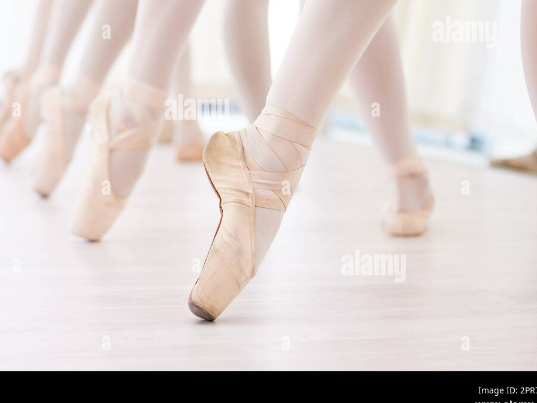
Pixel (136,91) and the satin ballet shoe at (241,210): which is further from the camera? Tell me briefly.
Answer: Looks like pixel (136,91).
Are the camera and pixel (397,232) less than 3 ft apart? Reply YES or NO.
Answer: NO.
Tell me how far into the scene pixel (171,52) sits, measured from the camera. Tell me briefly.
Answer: Roughly 5.0 ft.
